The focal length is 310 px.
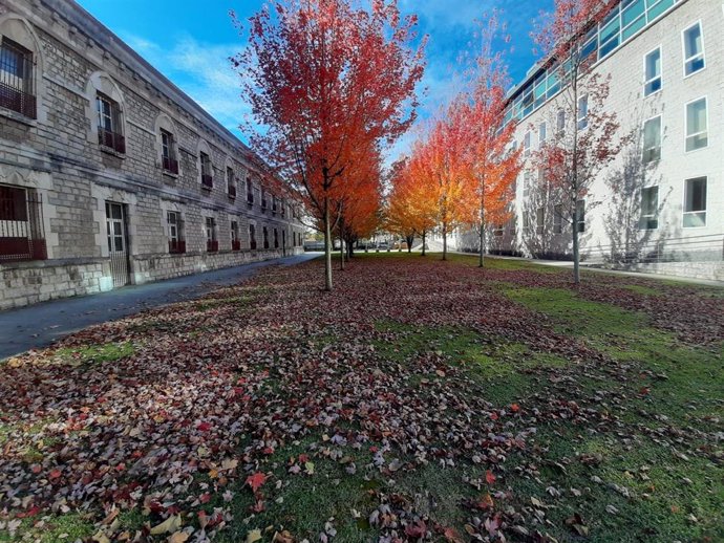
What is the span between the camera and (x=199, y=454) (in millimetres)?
2756

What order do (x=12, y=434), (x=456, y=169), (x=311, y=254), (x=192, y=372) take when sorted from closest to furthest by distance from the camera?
1. (x=12, y=434)
2. (x=192, y=372)
3. (x=456, y=169)
4. (x=311, y=254)

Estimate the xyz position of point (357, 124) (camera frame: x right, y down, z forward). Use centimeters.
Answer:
(-14, -430, 912)

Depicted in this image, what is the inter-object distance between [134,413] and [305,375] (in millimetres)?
1941

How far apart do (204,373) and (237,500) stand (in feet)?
8.15

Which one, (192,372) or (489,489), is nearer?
(489,489)

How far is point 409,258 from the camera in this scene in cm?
2586

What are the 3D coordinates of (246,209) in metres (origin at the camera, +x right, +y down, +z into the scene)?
(-9.60, -5.17, 25.92)

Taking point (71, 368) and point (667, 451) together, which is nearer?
point (667, 451)

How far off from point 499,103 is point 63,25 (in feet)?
59.9

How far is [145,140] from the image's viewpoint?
1402 centimetres

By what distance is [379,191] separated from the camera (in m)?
21.2

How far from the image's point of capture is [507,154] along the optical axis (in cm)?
1900

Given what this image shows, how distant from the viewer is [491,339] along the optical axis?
566 cm

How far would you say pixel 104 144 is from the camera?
11688 mm

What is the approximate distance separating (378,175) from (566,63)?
28.4ft

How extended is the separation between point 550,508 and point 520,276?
42.8ft

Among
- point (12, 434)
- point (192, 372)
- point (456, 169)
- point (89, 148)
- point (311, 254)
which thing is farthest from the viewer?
point (311, 254)

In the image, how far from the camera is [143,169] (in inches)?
543

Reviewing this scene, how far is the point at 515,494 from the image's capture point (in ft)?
7.69

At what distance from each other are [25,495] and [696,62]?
2322cm

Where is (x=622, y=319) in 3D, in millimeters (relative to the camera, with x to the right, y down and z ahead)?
(5631, 1031, 6758)

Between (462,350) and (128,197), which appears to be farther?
(128,197)
